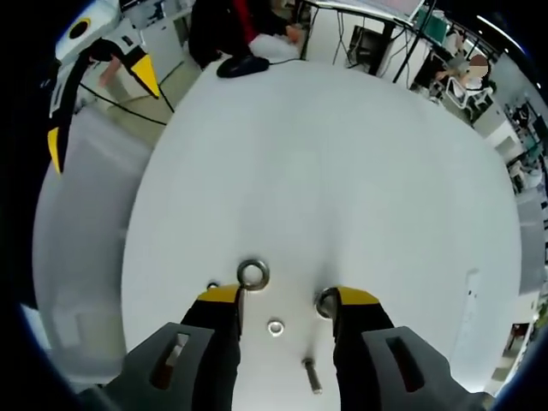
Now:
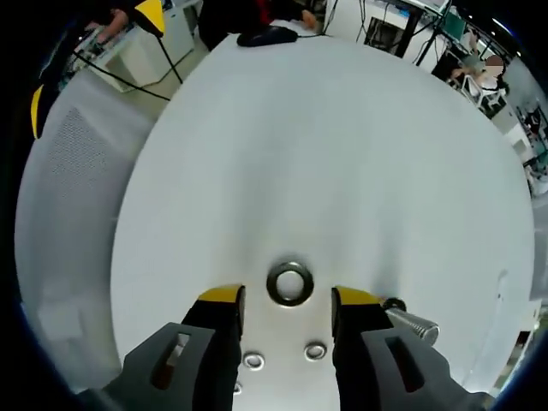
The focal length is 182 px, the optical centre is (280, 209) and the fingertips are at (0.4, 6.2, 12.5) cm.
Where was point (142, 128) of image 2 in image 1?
[142, 156]
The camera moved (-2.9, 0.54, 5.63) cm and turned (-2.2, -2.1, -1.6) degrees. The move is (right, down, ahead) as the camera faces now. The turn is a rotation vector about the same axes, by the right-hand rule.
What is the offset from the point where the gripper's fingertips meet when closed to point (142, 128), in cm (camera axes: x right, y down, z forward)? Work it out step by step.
Same point in image 1: (142, 156)
Lens distortion: too large to triangulate
Depth ~ 17.2 cm
Right of the camera ~ -18.3 cm
Down from the camera ~ -10.8 cm
Offset = (right, down, depth) - fingertips = (-18.3, -10.8, 17.2) - (0.4, 6.2, 12.5) = (-18.7, -17.0, 4.7) cm
Is that point where the fingertips would close? no
